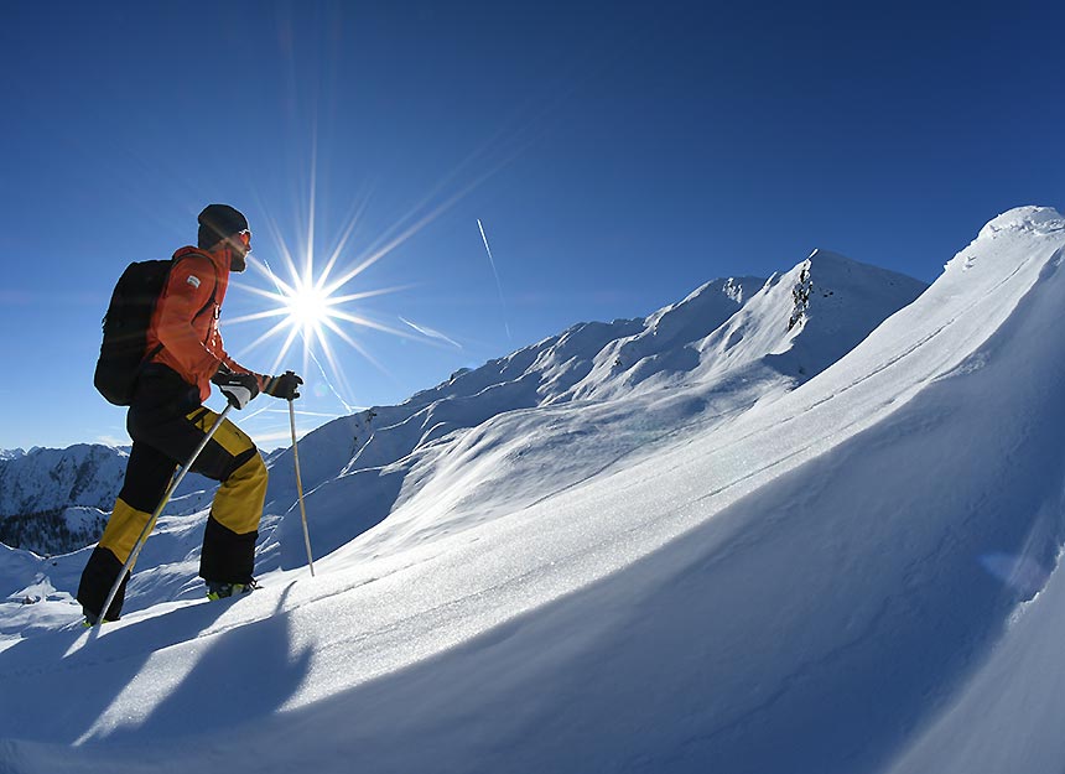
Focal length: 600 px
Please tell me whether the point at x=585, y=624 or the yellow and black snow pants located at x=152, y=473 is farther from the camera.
The yellow and black snow pants located at x=152, y=473 is farther.
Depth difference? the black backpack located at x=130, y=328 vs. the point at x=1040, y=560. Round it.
Around 1.1 m, I think.
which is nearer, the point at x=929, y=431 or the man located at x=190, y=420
The point at x=929, y=431.
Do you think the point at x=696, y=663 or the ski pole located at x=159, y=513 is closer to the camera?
That would be the point at x=696, y=663.
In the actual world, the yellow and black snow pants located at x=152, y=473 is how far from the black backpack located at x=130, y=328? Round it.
roughly 0.6 m
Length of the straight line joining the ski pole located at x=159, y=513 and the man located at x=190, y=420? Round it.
I get 0.4 m.
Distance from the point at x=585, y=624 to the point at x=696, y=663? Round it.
Approximately 0.2 m.
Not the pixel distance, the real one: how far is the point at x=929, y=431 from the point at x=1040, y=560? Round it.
Somewhere around 0.4 m.
